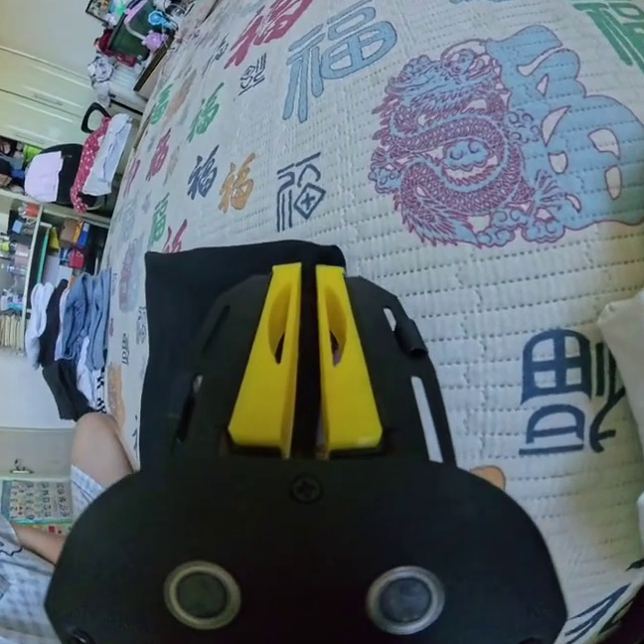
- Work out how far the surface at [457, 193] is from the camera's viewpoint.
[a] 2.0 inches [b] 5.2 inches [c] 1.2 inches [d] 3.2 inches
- [b] 5.2 inches
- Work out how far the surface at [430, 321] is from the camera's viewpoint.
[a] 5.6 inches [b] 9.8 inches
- [a] 5.6 inches
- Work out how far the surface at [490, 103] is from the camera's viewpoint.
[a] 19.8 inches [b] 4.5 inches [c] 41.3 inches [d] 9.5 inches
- [b] 4.5 inches
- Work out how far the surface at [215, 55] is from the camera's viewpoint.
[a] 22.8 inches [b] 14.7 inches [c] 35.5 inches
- [b] 14.7 inches
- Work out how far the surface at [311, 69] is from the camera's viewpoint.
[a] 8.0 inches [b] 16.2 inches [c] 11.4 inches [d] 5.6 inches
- [a] 8.0 inches
